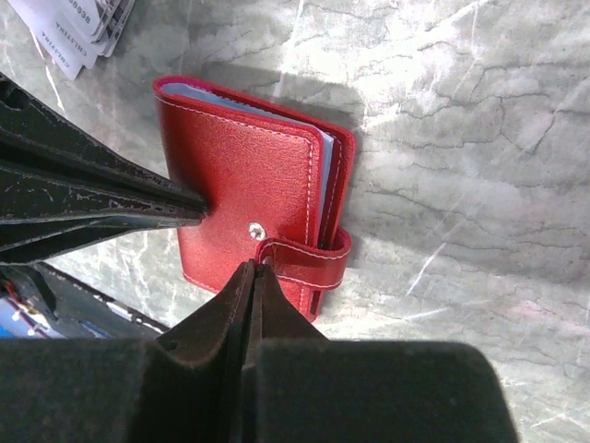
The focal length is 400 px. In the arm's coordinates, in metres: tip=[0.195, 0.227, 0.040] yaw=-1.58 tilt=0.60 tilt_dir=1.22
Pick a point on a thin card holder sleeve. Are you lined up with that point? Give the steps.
Thin card holder sleeve: pixel (246, 157)
Where the gripper would land, going straight down: (269, 255)
Gap right in the picture ≈ -0.013 m
Gap up in the picture ≈ 0.037 m
Picture right, in the arm's axes = (cos(yaw), sin(yaw)) = (cos(-1.58), sin(-1.58)) = (-0.009, -1.000)
Picture up, in the arm's axes = (-sin(yaw), cos(yaw)) = (1.000, -0.009)
Move = gap right × picture right + gap up × picture up = -0.013 × (-0.009, -1.000) + 0.037 × (1.000, -0.009) = (0.037, 0.013) m
New position = tip + move = (0.195, 0.227) + (0.037, 0.013) = (0.232, 0.240) m
Distance to move = √(0.037² + 0.013²) = 0.039 m
Lined up (within 0.02 m)? 0.039 ≥ 0.02, so no
